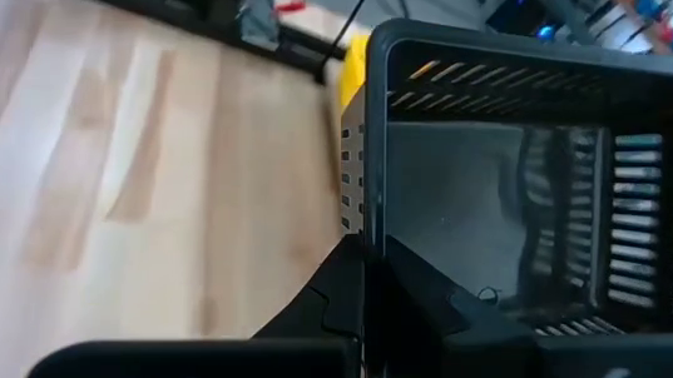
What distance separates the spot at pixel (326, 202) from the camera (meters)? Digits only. 0.491
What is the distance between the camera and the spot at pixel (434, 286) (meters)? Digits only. 0.075
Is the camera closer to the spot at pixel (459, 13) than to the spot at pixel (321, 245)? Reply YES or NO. NO.
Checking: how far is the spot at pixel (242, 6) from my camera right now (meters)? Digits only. 0.531
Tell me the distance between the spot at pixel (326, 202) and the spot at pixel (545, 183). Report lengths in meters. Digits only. 0.320
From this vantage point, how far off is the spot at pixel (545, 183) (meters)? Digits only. 0.190
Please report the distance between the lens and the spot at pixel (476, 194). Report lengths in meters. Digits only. 0.180
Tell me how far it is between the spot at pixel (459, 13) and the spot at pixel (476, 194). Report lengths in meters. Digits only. 3.730
